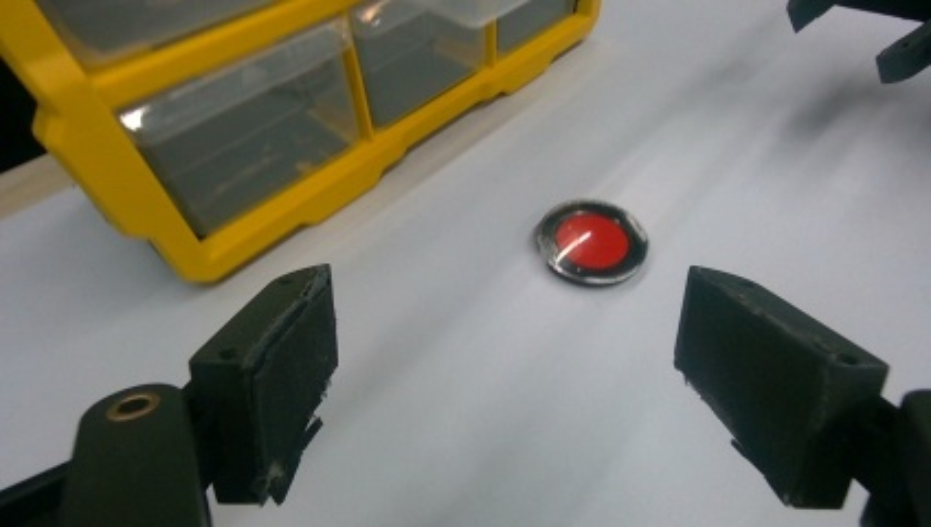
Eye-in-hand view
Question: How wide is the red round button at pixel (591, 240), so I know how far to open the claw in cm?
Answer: 4.1 centimetres

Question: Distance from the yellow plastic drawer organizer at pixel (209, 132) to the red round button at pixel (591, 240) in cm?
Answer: 20.8 centimetres

